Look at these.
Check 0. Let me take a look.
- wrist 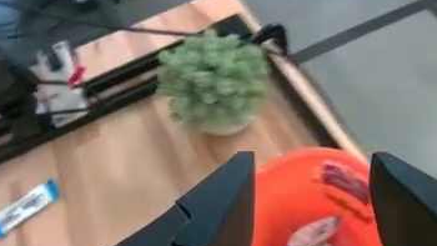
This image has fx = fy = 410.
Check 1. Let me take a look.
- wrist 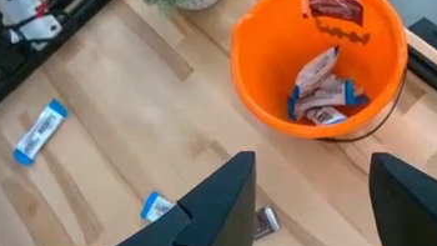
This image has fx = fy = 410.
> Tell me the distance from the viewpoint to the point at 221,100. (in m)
0.550 metres
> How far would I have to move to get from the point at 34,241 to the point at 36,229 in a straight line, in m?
0.016 metres
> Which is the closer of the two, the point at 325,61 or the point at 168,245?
the point at 168,245
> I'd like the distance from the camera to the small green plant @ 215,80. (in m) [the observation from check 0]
0.525 metres
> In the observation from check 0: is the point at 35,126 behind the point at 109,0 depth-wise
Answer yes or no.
no
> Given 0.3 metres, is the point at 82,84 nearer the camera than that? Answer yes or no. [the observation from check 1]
no
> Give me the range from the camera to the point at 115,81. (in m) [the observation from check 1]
0.620 metres
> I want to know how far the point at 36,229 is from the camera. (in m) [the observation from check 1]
0.589 metres
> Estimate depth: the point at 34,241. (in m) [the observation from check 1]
0.585 metres
